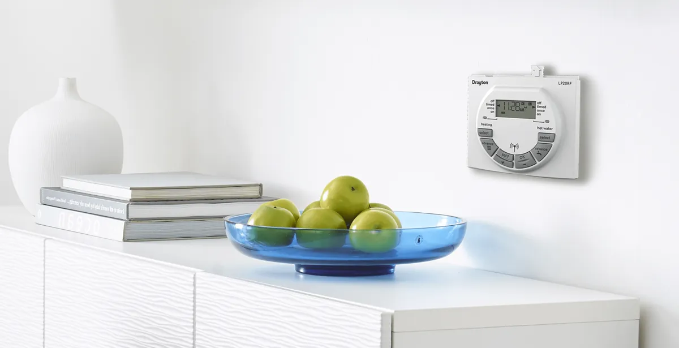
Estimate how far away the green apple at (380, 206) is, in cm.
233.2
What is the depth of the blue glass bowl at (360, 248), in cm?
223.0
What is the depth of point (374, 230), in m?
2.207
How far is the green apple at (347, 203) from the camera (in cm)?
228.9
